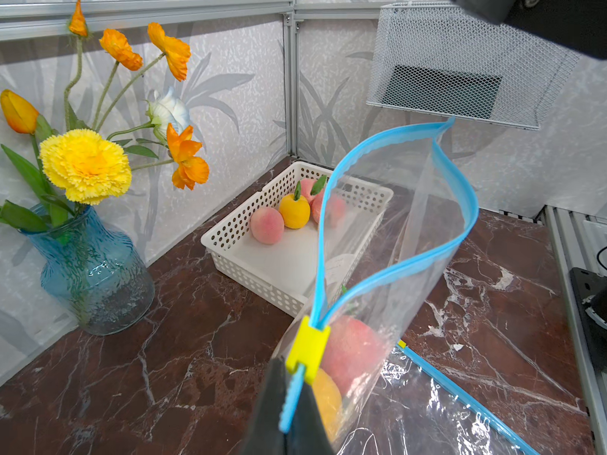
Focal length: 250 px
the white basket at (279, 252) depth value	21 in
the spot at pixel (203, 360) depth (from camera)	15 in
Euclidean distance the white basket at (279, 252) to the spot at pixel (544, 102)	24 in
the spot at pixel (150, 81) to the spot at pixel (417, 67) straight line	23 in
the spot at pixel (180, 420) depth value	13 in
camera range to the spot at pixel (560, 125)	23 in
